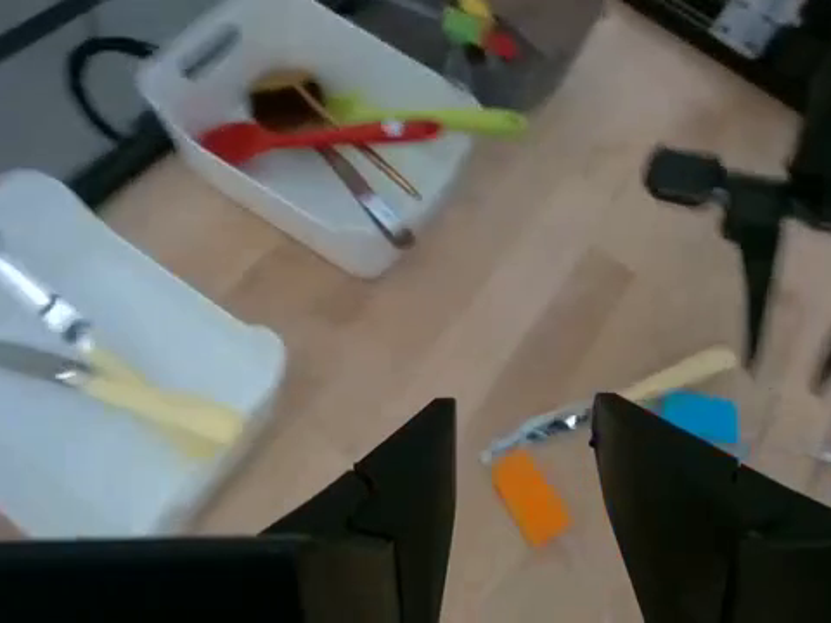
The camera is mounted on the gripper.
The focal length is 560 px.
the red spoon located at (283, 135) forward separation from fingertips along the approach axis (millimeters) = 317
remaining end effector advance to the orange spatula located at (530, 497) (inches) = 8.1
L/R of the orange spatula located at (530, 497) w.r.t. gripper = right
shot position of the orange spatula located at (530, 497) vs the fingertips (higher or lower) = lower
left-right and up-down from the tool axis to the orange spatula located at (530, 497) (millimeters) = 30 to the right, then 179 down
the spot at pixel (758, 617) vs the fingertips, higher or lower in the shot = lower
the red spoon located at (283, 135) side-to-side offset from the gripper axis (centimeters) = 14.2 to the left
